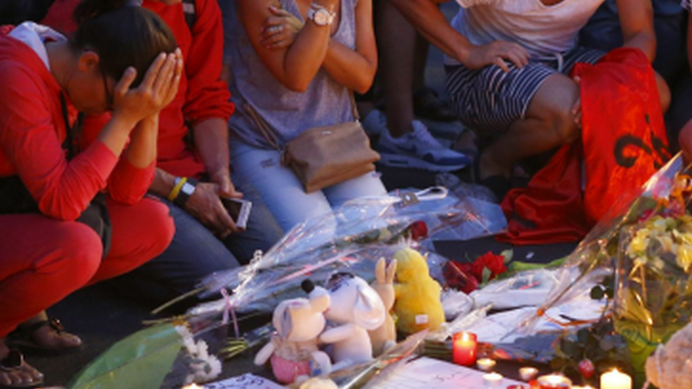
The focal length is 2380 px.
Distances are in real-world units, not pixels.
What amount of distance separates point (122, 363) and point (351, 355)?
2.18ft

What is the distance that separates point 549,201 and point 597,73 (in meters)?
0.51

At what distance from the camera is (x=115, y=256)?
6787 mm

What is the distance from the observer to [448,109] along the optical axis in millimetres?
12095

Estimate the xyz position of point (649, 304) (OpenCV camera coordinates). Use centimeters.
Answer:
(76, 28, 596)

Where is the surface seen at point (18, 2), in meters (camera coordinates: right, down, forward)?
(-1.07, -0.62, 7.76)

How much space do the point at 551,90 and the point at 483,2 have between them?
56 centimetres

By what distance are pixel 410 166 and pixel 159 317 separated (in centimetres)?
315

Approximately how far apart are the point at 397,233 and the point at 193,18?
1048mm

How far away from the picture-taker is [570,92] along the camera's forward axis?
352 inches

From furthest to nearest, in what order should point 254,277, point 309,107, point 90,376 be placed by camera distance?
1. point 309,107
2. point 254,277
3. point 90,376

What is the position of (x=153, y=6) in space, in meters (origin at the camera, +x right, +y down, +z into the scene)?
(-0.63, -0.61, 7.74)

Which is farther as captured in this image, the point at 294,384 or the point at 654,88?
the point at 654,88

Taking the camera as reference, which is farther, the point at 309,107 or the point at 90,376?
the point at 309,107

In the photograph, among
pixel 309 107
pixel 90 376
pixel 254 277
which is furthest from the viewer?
pixel 309 107

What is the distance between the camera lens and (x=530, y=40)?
9.51 metres

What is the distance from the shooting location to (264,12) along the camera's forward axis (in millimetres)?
8334

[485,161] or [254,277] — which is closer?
[254,277]

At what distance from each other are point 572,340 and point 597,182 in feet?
7.74

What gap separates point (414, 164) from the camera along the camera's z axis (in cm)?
1039

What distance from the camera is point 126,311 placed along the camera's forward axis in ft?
24.5

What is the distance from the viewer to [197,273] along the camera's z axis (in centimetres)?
742

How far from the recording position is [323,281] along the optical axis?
707 centimetres
